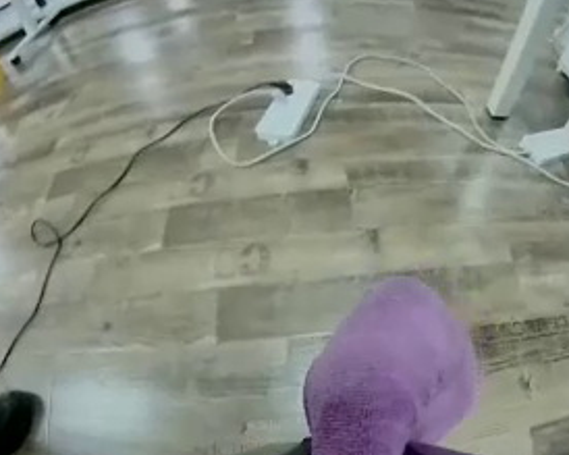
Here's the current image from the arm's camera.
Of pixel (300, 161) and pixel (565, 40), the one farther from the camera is pixel (565, 40).
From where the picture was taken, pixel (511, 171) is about 0.617 meters away.
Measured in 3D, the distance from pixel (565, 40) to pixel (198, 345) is 1.579 meters.
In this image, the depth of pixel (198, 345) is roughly 0.507 meters.
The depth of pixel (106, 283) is 0.608 meters.
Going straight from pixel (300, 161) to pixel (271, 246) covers 0.219 meters.
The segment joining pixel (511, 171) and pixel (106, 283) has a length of 0.909 meters.
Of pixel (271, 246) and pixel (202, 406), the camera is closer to pixel (202, 406).
